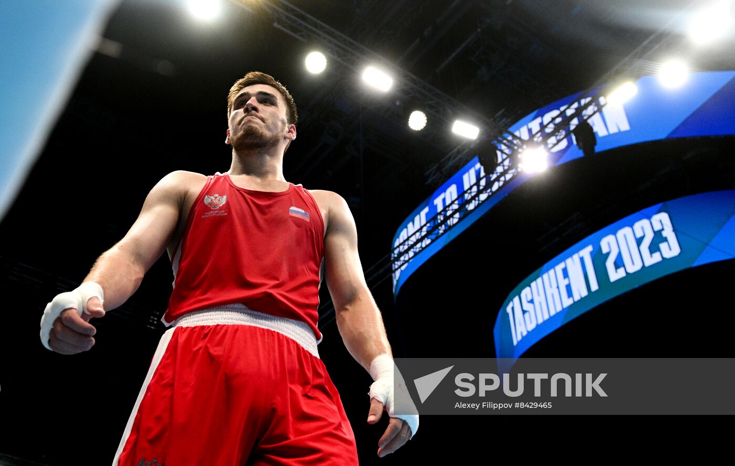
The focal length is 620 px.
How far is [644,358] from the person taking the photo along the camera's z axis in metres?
7.14

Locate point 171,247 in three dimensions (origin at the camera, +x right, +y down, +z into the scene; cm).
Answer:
(-61, 4, 194)

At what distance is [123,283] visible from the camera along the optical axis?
1.58 metres

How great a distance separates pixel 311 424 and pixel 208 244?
616 millimetres

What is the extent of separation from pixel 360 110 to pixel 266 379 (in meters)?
7.38

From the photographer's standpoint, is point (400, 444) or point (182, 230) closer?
point (400, 444)

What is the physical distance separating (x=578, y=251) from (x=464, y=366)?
2684 mm

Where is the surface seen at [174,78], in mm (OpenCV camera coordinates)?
(-2652, -2129, 8586)

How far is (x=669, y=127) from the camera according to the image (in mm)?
5945

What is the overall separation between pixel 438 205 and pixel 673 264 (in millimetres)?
2976

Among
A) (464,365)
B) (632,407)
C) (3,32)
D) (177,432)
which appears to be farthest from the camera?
(464,365)

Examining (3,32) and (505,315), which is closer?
(3,32)

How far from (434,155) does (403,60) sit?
1.54 m

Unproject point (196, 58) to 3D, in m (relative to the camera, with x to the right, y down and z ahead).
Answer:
(-2.29, -2.34, 8.36)

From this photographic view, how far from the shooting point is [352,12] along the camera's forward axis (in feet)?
26.6

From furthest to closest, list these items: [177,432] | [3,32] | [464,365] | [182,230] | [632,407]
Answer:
[464,365], [632,407], [182,230], [177,432], [3,32]

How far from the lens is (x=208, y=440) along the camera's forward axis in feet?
4.58

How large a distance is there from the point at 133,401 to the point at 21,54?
1031cm

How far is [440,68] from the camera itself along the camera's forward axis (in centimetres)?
859

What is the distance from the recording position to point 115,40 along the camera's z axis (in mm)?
7703

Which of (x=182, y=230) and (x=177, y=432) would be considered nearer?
(x=177, y=432)

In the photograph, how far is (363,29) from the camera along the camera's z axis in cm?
821

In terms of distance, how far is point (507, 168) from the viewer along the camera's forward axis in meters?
7.04
